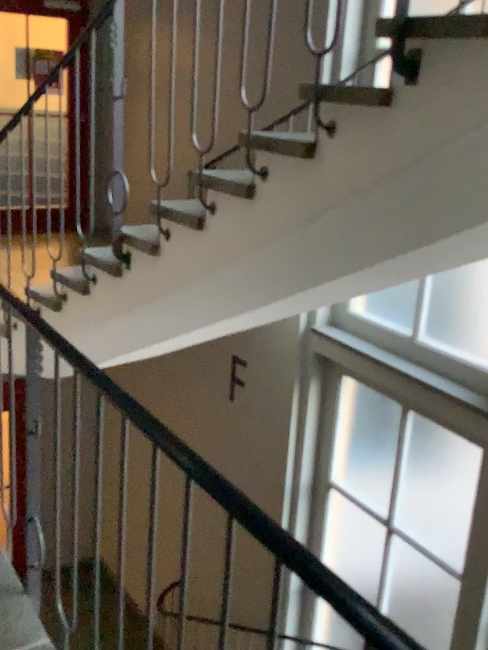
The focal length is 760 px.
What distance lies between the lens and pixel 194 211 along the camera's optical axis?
2761mm

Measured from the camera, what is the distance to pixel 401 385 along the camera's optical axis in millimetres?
4726

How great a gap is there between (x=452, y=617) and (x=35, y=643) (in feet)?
9.65

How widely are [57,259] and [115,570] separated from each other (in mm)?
2077

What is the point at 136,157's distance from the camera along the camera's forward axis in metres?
2.97

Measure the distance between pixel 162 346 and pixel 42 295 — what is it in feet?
2.14

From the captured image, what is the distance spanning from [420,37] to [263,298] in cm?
141

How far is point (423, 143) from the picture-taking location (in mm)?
1846

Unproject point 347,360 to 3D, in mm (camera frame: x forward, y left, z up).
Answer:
(4923, -671, -231)

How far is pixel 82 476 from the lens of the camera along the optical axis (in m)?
1.89

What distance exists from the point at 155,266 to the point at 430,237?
119 centimetres

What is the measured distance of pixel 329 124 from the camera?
2.16 m

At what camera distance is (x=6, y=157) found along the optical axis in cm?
398

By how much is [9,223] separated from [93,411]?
2.48 m

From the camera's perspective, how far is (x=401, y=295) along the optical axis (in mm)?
4667

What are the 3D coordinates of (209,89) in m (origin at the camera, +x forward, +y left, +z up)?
(2.50, 0.12, 0.79)

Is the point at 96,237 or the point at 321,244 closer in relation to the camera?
the point at 321,244

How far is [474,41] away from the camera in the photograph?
65.9 inches

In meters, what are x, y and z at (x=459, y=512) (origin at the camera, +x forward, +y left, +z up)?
(4.77, -1.35, -1.17)
